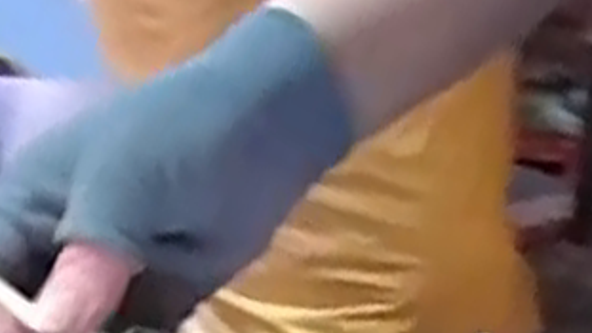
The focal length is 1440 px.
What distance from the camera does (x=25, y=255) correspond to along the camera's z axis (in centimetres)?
45.0

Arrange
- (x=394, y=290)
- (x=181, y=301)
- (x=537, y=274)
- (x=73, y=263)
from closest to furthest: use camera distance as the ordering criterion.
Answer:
(x=73, y=263) → (x=181, y=301) → (x=394, y=290) → (x=537, y=274)

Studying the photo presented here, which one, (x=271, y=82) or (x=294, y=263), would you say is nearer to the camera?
(x=271, y=82)

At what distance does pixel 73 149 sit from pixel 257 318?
1.210 metres

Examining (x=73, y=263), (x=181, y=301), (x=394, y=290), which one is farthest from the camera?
(x=394, y=290)

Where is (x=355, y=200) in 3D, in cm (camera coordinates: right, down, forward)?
(6.4, 3.7, 154.9)

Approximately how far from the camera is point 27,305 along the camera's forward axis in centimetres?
42.8

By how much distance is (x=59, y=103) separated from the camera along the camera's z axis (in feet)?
4.361

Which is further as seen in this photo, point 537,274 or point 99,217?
point 537,274

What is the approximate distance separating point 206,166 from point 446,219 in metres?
1.093

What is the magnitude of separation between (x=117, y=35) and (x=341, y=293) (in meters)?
0.374

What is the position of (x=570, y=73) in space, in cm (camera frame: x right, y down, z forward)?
(40.7, -13.8, 214.3)

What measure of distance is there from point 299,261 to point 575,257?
1.844 ft

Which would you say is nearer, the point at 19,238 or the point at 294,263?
the point at 19,238

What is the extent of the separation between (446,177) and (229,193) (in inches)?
41.46

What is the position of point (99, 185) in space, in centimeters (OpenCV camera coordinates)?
(-5.9, 0.6, 43.2)

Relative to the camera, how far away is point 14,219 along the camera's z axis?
449 mm

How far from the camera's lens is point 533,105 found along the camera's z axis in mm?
2194

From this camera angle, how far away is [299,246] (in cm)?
159.3

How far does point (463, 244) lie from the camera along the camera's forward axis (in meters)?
1.555

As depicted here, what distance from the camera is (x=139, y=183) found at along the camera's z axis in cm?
43.9

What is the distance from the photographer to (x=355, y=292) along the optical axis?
1582mm

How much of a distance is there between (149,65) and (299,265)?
0.277 m
